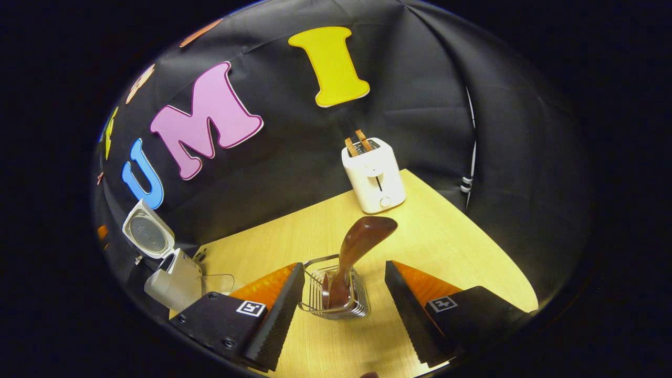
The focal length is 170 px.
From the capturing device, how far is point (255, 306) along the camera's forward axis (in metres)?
0.063

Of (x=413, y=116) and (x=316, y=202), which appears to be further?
(x=316, y=202)

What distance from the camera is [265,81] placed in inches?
12.22

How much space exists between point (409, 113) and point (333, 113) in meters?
0.226

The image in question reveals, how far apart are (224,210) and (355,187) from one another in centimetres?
51.5

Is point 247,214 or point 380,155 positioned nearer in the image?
point 380,155

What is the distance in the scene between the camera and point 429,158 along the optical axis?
19.90 inches

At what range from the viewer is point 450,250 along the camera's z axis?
0.797 feet

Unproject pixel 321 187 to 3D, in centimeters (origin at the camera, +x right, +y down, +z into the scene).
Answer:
(-5.9, -2.4, 59.0)

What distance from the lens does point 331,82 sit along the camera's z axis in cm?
35.0

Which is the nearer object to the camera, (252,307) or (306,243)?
(252,307)

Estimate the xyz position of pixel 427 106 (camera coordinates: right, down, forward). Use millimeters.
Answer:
(264, -293, 385)

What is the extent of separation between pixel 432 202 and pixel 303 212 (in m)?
0.430

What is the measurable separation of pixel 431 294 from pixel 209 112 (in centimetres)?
57.3

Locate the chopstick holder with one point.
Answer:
(360, 305)

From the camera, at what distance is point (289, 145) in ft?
1.505

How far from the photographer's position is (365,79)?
35.5cm

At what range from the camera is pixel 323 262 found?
34.7 cm
